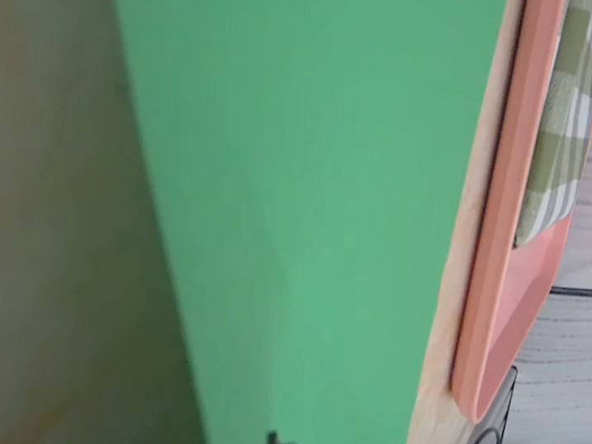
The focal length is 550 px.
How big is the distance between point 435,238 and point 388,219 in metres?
0.055

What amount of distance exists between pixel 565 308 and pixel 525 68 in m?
0.289

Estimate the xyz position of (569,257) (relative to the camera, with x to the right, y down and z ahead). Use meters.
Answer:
(0.205, 0.021, 0.455)

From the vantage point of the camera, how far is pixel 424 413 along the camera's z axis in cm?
26.7

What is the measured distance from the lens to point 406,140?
15.1 cm

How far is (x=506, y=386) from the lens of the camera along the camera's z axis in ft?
1.539

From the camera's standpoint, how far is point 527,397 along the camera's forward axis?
0.501 metres

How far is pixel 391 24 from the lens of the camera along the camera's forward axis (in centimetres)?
12.2

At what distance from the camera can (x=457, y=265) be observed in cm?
24.8

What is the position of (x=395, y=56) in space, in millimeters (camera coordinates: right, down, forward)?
(23, -36, 128)

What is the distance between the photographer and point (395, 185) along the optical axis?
153mm

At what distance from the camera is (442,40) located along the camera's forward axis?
6.05 inches

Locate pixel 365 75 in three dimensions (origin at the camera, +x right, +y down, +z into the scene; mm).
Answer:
(14, -29, 117)

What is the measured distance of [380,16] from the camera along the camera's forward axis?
0.381 feet
